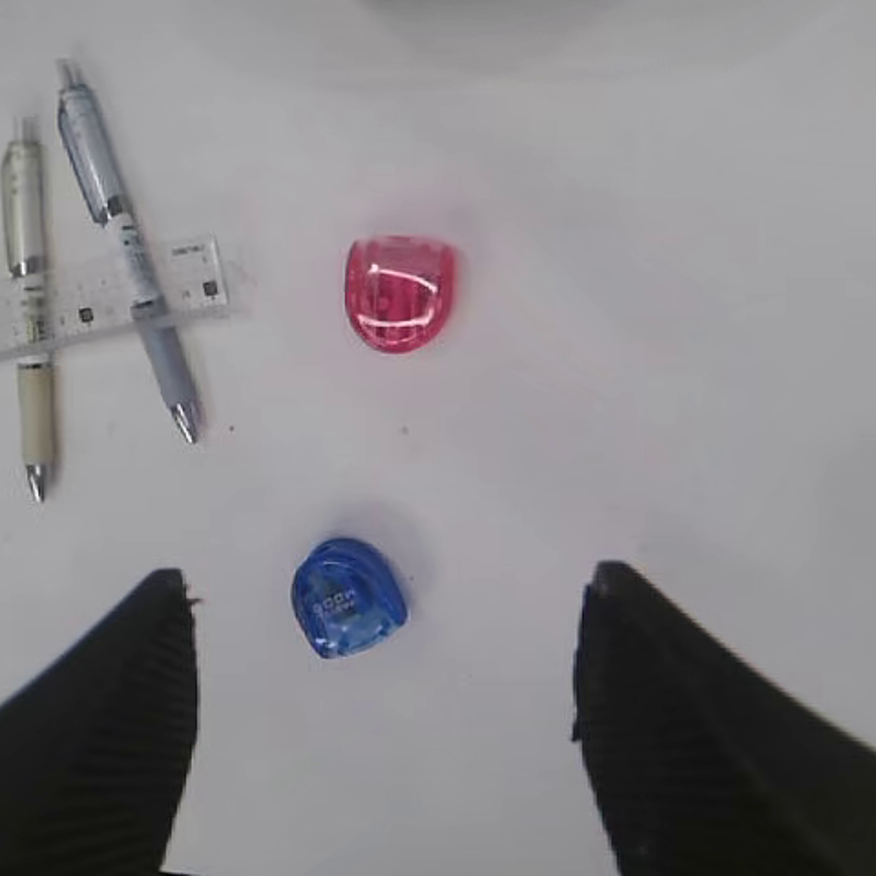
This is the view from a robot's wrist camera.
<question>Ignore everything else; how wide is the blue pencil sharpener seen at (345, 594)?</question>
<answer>In reality, the blue pencil sharpener seen at (345, 594) is 3.9 centimeters wide.</answer>
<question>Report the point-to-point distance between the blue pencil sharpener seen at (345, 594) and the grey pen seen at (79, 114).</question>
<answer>The straight-line distance between the blue pencil sharpener seen at (345, 594) and the grey pen seen at (79, 114) is 20.2 centimeters.</answer>
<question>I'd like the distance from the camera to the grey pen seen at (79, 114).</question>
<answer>The z-distance from the camera to the grey pen seen at (79, 114) is 33.3 centimeters.</answer>
